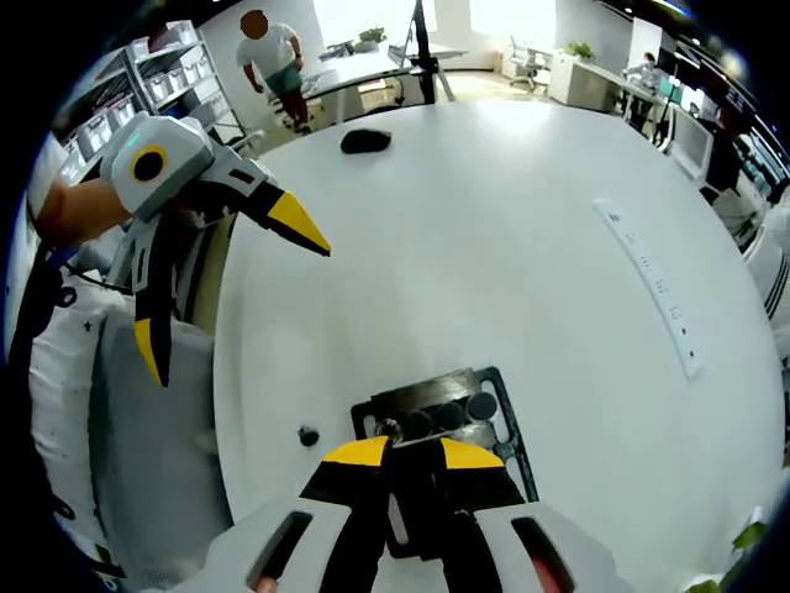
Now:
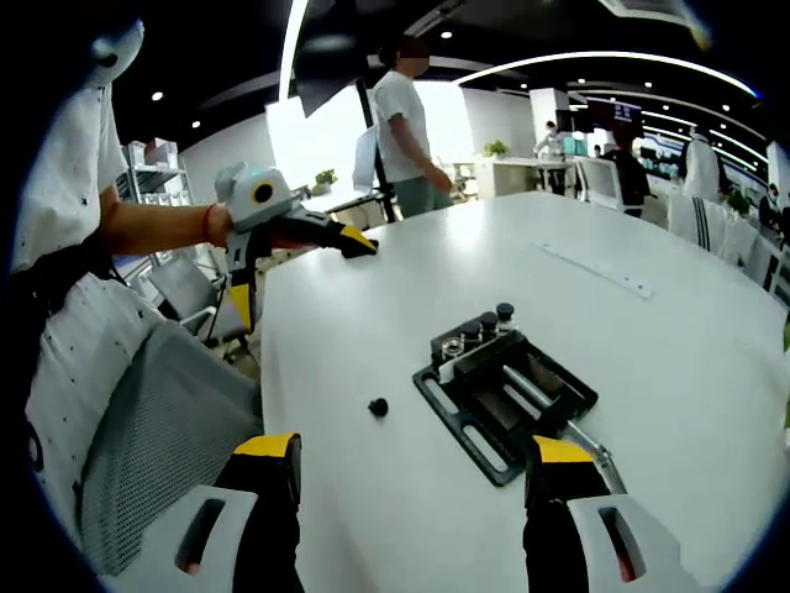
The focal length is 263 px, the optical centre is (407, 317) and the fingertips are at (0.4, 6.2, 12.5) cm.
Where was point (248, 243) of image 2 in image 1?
[155, 235]
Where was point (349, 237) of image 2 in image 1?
[282, 224]
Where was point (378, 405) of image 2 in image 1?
[309, 437]
